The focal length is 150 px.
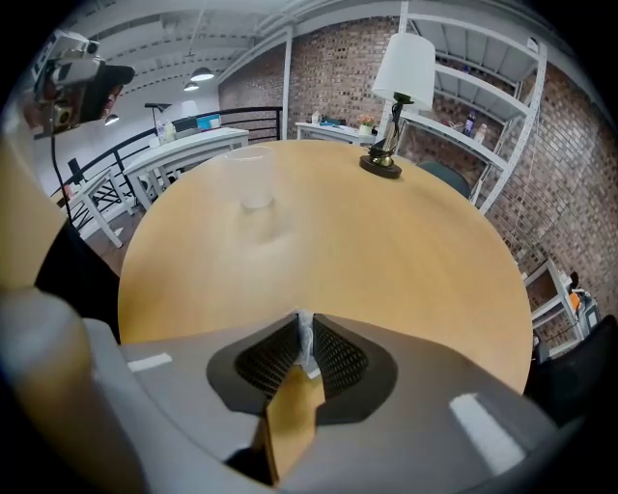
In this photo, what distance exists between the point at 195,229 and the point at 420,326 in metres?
0.29

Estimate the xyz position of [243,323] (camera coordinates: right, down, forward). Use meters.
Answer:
(-0.052, 0.064, 0.103)

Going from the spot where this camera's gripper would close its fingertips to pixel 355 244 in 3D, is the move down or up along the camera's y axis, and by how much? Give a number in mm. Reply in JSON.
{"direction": "up", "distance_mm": 52}

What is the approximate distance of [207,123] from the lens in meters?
1.01

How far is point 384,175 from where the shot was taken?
1.139 ft

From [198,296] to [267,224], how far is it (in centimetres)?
11.6

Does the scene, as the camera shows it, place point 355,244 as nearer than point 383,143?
Yes

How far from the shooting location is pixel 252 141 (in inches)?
100.68

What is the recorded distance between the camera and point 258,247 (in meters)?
0.16

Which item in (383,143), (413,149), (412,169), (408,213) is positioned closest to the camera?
(408,213)

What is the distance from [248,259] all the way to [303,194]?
15.2 cm

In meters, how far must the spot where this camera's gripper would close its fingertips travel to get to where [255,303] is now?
0.04

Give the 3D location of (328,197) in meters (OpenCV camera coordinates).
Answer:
(0.035, -0.081, 0.244)

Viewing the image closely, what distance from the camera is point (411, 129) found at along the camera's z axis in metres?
1.16

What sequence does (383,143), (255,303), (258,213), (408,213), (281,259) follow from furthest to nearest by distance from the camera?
1. (383,143)
2. (408,213)
3. (258,213)
4. (281,259)
5. (255,303)

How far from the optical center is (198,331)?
93 millimetres

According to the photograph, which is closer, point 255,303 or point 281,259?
point 255,303

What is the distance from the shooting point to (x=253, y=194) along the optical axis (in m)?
0.19

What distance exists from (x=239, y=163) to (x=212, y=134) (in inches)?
42.35

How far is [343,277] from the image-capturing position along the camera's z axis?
0.14 m

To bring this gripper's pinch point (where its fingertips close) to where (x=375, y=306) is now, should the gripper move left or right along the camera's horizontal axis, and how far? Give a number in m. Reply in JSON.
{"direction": "right", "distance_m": 0.068}

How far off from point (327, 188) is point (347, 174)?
0.357ft

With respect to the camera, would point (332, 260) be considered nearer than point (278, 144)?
Yes

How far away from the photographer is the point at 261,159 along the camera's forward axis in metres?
0.16

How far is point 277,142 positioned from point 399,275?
26.30 inches

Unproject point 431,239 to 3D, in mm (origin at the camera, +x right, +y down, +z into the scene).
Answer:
(195, -7, 192)

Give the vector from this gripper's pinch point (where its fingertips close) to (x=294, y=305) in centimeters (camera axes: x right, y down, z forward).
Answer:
(-0.4, -0.1, 1.2)
